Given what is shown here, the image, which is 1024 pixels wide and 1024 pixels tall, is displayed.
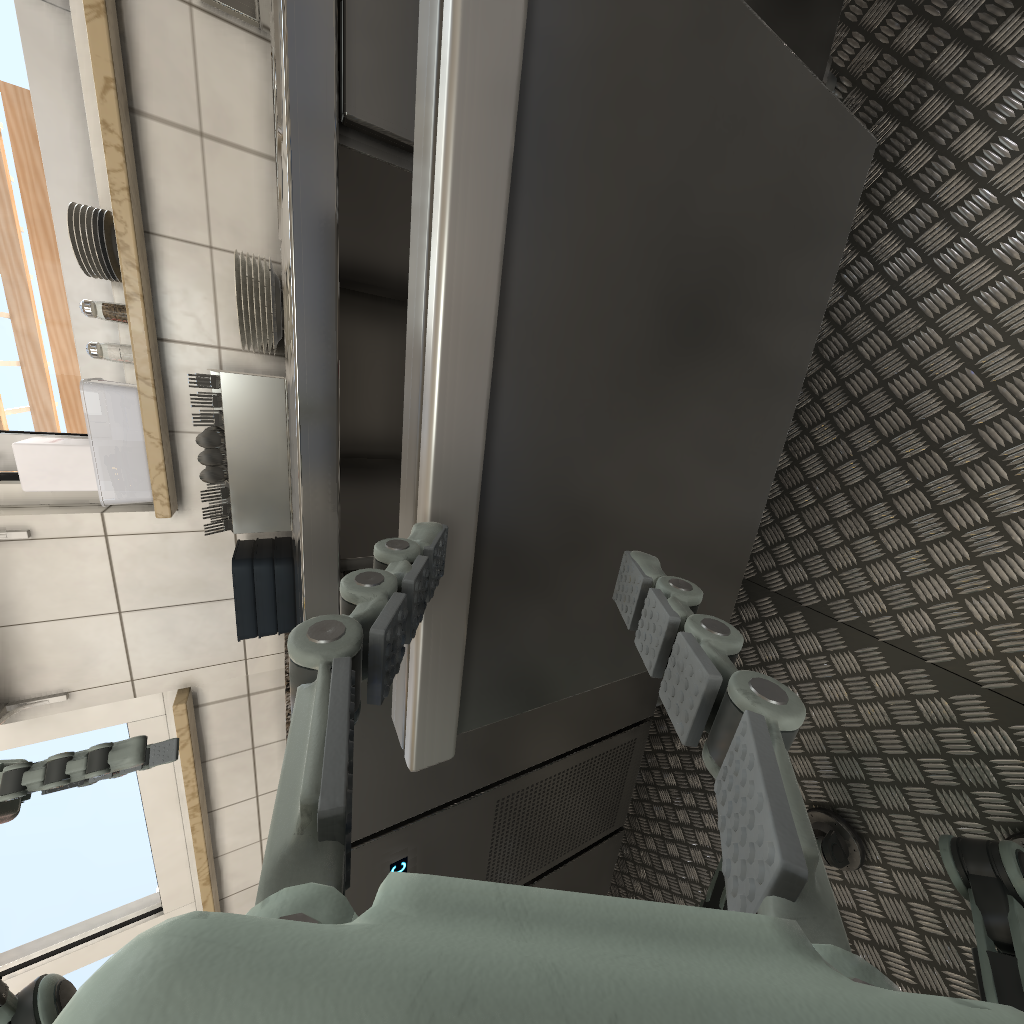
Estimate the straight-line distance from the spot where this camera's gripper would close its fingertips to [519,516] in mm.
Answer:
89

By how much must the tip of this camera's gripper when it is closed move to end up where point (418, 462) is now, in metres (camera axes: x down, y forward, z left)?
(-0.050, 0.049, 0.054)

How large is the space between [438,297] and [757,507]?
1.085 feet

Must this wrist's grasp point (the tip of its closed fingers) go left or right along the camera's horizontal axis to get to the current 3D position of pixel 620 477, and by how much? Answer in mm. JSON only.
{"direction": "right", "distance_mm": 64}

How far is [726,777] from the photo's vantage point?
8.2cm

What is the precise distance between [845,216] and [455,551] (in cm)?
37.9

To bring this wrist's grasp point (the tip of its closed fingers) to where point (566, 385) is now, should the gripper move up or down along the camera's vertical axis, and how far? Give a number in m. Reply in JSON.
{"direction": "up", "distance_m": 0.096}

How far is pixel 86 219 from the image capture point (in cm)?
72.7

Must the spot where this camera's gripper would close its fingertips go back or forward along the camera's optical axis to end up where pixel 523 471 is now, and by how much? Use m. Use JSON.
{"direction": "forward", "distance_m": 0.078}

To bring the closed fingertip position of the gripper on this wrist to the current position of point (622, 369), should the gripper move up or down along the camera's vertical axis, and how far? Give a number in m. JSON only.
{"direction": "up", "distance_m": 0.111}

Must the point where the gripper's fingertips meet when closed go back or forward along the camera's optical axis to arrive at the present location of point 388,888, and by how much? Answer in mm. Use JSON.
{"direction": "back", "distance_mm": 109}

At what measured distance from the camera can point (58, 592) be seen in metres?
0.902

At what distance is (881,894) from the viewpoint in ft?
2.234

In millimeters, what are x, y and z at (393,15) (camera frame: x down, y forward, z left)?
(-433, 346, 103)

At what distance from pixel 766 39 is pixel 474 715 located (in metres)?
0.431

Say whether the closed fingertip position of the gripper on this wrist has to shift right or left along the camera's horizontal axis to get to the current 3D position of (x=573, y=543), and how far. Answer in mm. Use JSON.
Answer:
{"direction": "right", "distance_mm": 33}

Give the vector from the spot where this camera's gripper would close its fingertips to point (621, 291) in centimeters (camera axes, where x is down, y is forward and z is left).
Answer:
(-14.9, 7.4, -5.3)

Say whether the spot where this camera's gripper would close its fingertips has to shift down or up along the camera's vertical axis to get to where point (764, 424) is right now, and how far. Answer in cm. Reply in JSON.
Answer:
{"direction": "up", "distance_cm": 9.7}

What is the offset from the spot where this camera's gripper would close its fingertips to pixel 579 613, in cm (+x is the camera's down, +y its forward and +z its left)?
(4.8, 13.8, -4.1)

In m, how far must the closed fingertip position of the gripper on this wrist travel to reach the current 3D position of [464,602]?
0.079
